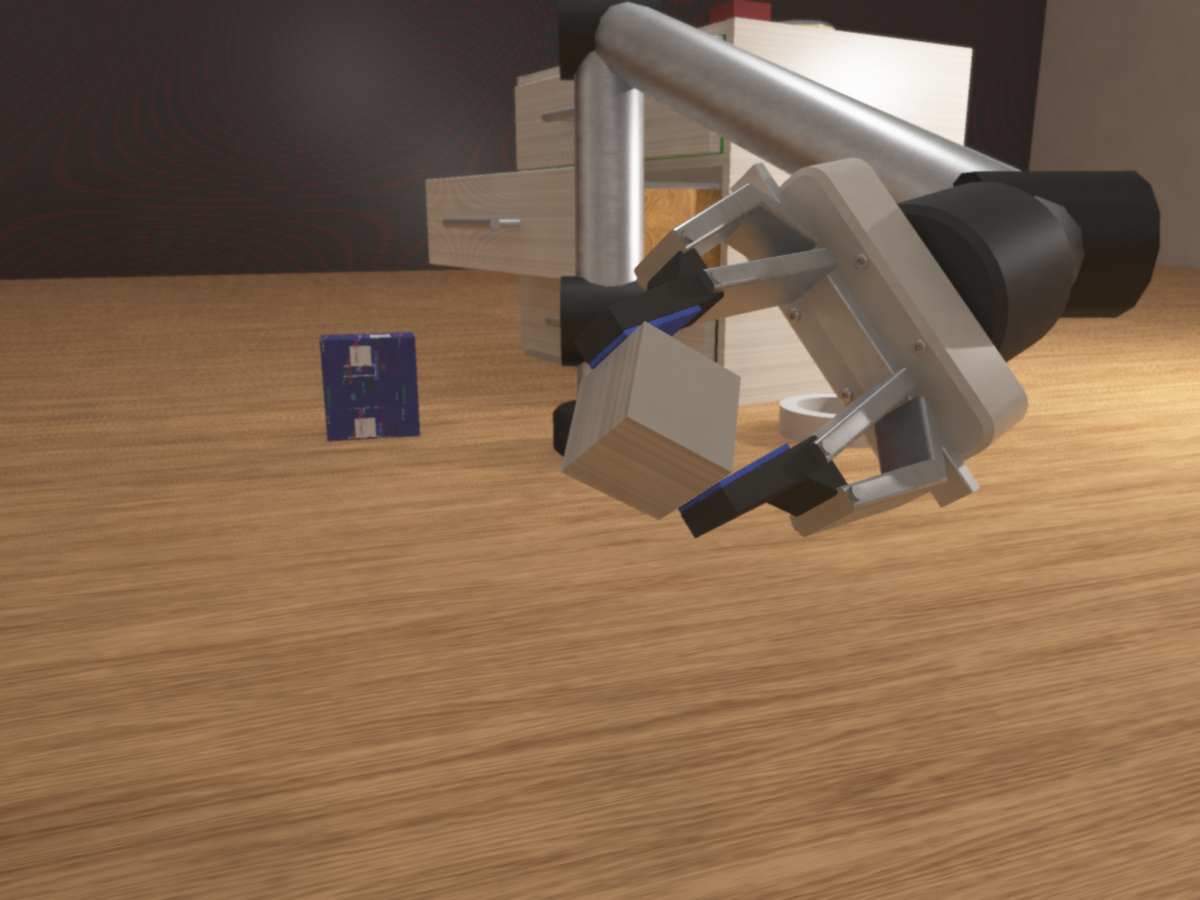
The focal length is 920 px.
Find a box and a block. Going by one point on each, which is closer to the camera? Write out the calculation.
Box: at (370, 385), depth ~ 75.7 cm
Block: at (653, 424), depth ~ 22.0 cm
Comparison: 22.0 < 75.7
Closer: block
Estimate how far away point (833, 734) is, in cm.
33.1
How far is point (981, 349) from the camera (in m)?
0.313
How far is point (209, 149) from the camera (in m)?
2.764
